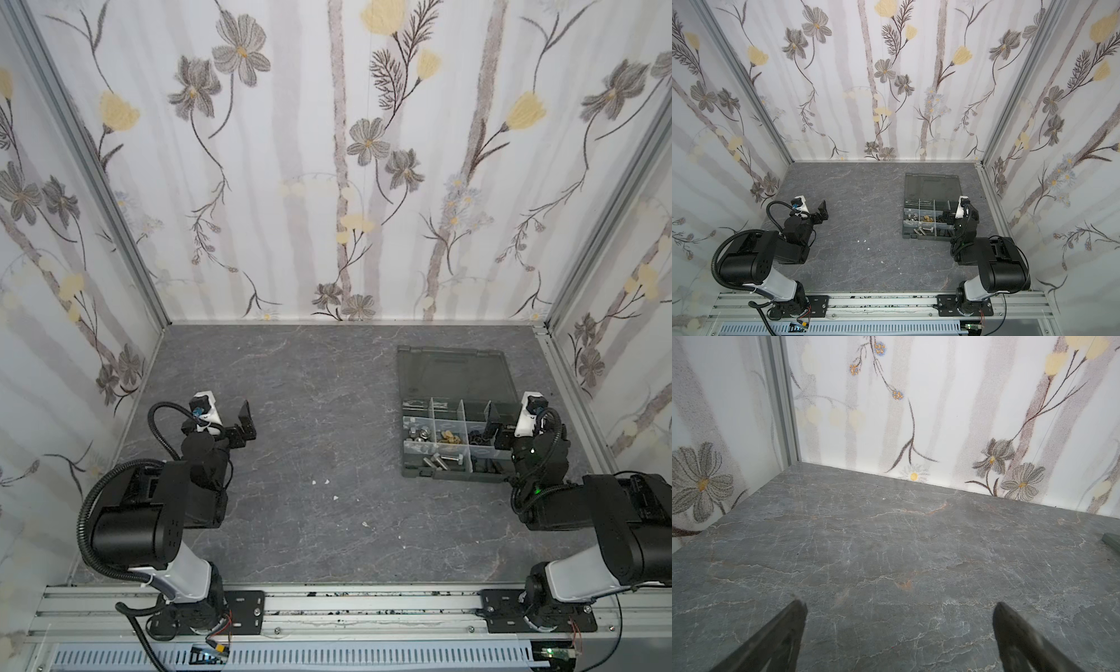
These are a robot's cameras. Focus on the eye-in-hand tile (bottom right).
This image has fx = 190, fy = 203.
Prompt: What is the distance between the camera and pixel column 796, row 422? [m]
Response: Depth: 0.441 meters.

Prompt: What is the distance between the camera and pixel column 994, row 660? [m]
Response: Depth: 0.181 meters.

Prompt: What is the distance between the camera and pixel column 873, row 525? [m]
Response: Depth: 0.303 meters.

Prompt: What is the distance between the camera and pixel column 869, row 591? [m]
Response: Depth: 0.215 meters.

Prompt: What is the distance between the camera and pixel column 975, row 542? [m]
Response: Depth: 0.307 meters.

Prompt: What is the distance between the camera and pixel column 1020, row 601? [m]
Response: Depth: 0.235 meters.

